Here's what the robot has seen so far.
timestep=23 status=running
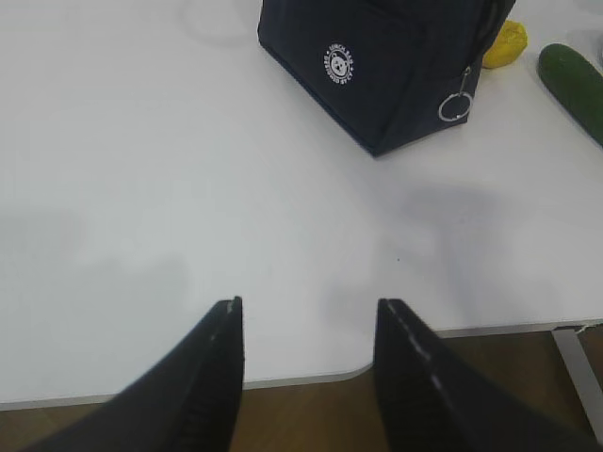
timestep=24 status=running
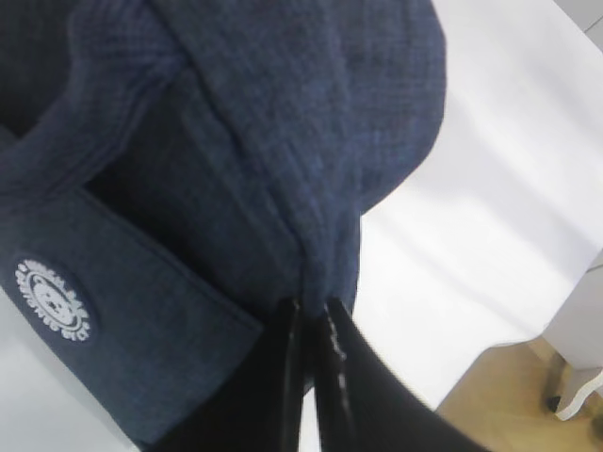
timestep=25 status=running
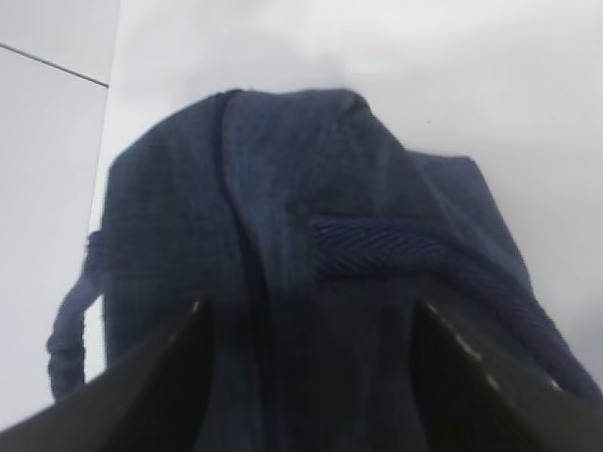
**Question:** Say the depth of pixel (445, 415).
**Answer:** That's 74mm.

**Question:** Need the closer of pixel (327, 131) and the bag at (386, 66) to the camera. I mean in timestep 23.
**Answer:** The bag at (386, 66) is closer.

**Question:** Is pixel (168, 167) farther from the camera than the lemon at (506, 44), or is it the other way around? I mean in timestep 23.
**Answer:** I'd go with the lemon at (506, 44).

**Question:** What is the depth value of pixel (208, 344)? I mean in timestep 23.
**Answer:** About 101mm.

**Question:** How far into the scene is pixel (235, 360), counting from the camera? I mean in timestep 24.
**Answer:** Approximately 116mm.

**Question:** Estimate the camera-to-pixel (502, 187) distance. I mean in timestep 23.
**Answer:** I'd say 402mm.

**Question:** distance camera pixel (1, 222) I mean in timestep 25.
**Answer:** Pixel (1, 222) sits about 367mm away.

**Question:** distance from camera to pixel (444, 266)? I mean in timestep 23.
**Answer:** The depth is 350mm.

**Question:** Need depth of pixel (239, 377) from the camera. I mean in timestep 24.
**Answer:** 87mm.

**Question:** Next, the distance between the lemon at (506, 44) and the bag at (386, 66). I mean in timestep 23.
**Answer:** roughly 212mm

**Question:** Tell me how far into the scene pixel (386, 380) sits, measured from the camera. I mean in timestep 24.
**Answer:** Its depth is about 86mm.

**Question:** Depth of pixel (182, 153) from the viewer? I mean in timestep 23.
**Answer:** It's roughly 403mm from the lens.

